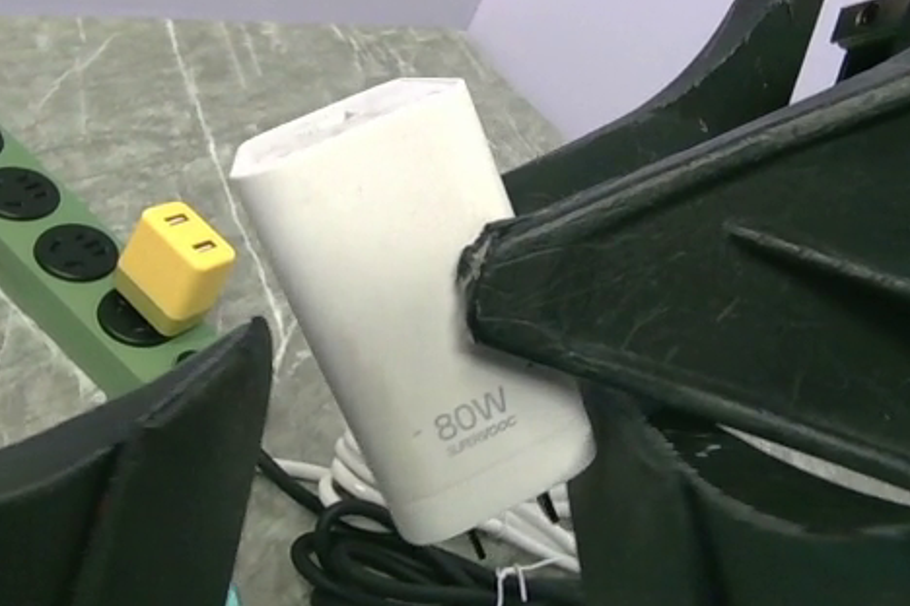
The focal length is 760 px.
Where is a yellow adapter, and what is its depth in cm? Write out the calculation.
Position in the image: (177, 265)
Edge pixels: (134, 229), (212, 307)
Span in the image = sqrt((212 - 134)^2 + (307 - 229)^2) = 110 px
Real span ≈ 4.8 cm
Depth = focal length * real span / span in the image = 760 * 4.8 / 110 = 33.2 cm
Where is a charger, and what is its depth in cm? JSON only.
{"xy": [405, 307], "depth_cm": 9.6}
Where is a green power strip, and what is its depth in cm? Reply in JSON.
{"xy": [16, 201], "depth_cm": 36.0}
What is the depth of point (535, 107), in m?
0.80
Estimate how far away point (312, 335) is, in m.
0.10
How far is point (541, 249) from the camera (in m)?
0.09
